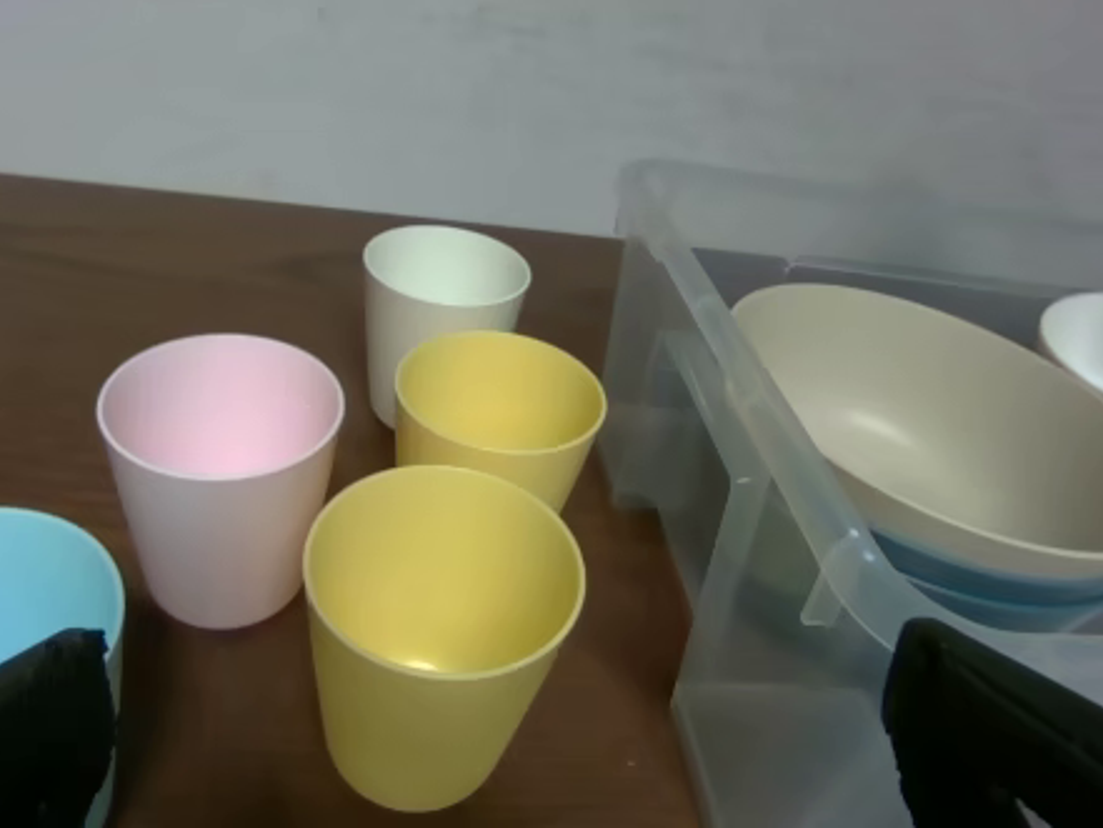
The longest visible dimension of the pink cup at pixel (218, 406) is ten centimetres.
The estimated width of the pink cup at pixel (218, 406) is seven centimetres.
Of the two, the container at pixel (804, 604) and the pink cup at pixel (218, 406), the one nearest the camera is the container.
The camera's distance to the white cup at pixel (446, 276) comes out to thirty-nine centimetres.
